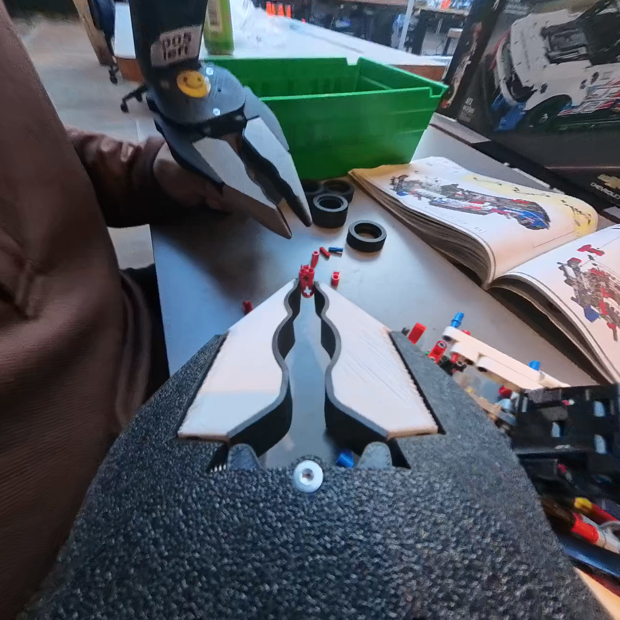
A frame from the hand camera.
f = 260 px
Input: The green bin at [335, 110] from the car at [536, 419], distance in cm? Leave out the unit.
Output: 35.3
Input: How far into the scene is the green bin at [335, 110], counting from the camera in cm? Leave out the unit.
Output: 31.0
Input: Tell me which of the brown sleeve at [116, 171] and the car at [536, 419] is more distant from the lens.
Output: brown sleeve
